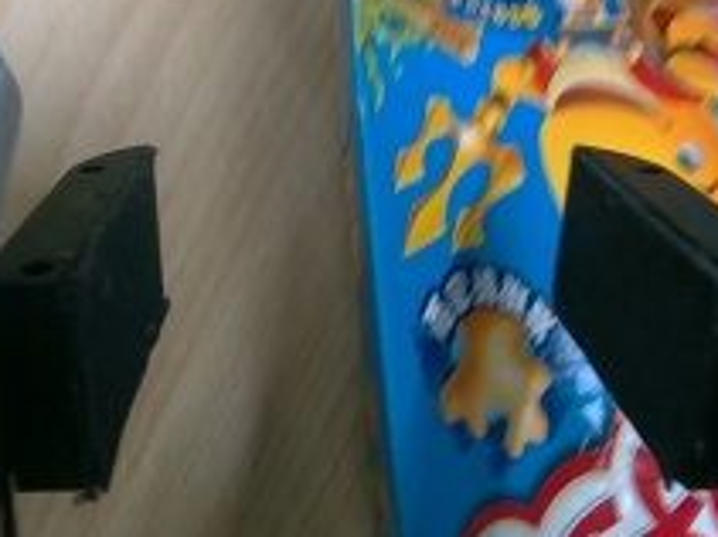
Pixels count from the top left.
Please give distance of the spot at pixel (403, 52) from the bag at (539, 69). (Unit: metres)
Approximately 0.026 m
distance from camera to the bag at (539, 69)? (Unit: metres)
Approximately 0.125 m
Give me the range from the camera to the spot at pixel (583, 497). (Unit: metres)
Approximately 0.111 m
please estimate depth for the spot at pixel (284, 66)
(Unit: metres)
Approximately 0.151 m
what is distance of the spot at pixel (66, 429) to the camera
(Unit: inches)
Approximately 2.9 in
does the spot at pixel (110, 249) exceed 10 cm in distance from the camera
No
